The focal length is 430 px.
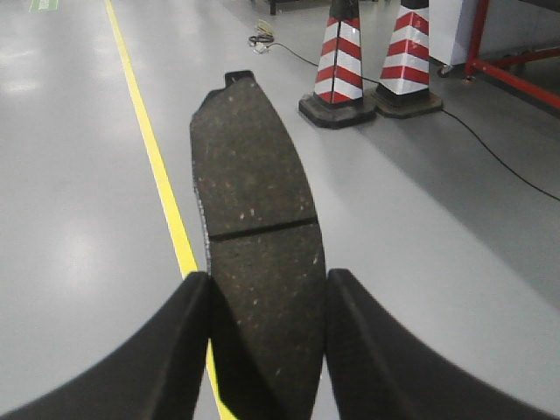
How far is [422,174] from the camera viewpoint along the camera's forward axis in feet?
6.117

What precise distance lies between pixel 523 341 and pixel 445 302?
0.220 meters

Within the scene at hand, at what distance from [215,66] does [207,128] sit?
294.6 cm

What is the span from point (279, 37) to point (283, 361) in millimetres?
3496

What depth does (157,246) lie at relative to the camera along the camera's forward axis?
60.73 inches

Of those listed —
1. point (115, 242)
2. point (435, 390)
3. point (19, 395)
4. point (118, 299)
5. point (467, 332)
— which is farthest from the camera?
point (115, 242)

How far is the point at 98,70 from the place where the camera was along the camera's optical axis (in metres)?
2.924

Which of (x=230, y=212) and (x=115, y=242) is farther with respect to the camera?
(x=115, y=242)

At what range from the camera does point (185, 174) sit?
1898mm

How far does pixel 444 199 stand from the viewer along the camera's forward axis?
172.4 centimetres

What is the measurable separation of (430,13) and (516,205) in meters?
1.490

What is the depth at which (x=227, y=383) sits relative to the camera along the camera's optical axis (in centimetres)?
12.7

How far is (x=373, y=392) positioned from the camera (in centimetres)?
8.3

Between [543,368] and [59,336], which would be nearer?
[543,368]

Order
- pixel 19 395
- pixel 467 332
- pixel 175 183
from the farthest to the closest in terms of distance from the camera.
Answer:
pixel 175 183, pixel 467 332, pixel 19 395

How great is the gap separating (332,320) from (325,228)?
4.898ft

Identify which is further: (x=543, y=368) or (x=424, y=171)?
(x=424, y=171)

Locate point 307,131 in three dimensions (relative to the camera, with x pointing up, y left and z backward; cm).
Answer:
(30.4, -19.4, -219.1)

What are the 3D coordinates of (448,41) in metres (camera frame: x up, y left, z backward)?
(0.891, -1.064, -2.574)

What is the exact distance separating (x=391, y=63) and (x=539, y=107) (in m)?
0.835

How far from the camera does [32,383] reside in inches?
45.08

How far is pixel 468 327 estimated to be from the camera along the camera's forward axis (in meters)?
1.246

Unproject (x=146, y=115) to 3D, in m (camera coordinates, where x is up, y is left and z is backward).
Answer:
(0.421, 0.680, -2.383)
